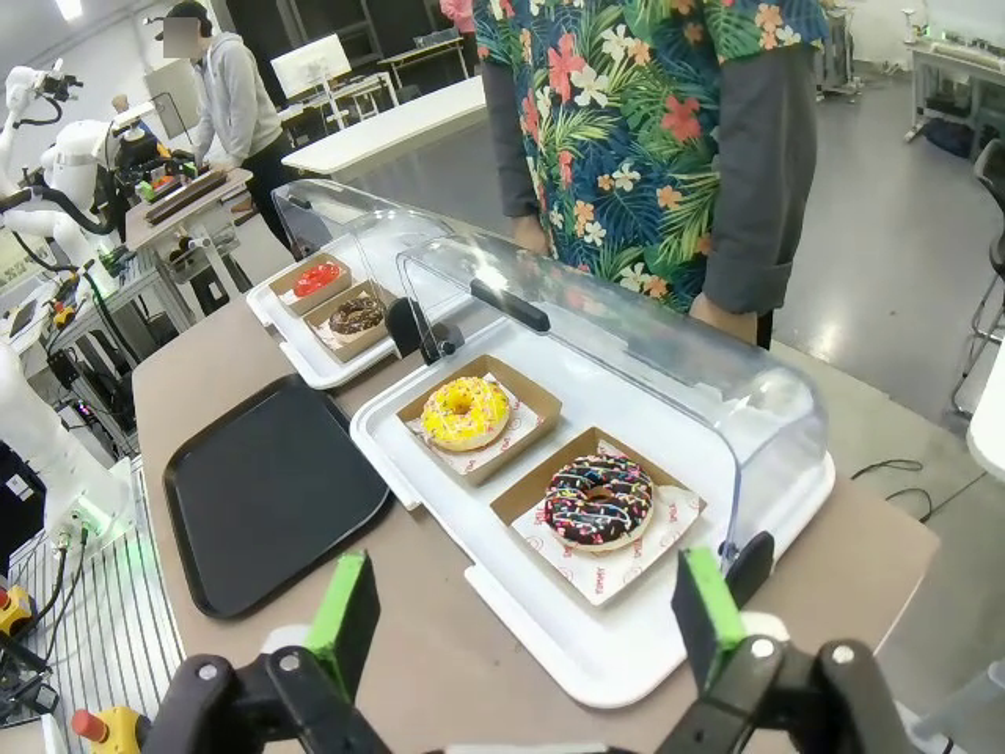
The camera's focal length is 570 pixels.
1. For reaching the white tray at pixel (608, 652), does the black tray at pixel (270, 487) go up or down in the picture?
down
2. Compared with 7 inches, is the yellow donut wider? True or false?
false
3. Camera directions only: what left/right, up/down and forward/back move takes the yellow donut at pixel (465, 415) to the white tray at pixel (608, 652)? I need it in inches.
right 4.7 inches, down 6.8 inches, back 7.9 inches
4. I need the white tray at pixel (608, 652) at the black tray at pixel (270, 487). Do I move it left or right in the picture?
left
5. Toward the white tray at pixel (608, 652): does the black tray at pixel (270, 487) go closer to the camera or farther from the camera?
closer
